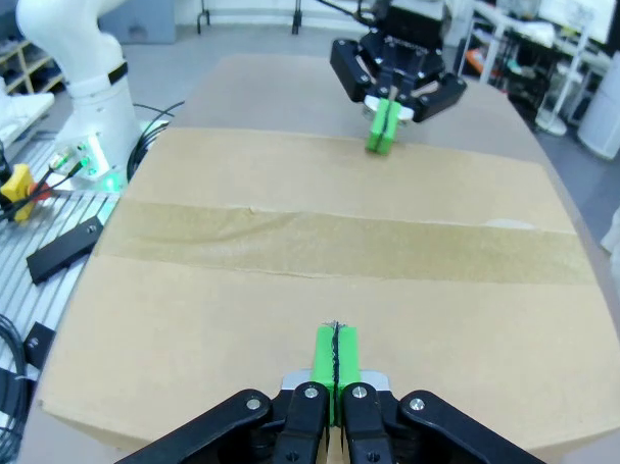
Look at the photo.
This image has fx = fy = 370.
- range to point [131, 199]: 0.226 m
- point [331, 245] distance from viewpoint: 0.205 m
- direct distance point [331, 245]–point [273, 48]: 3.307 m
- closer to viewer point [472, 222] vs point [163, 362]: Point [163, 362]
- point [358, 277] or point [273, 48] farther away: Point [273, 48]
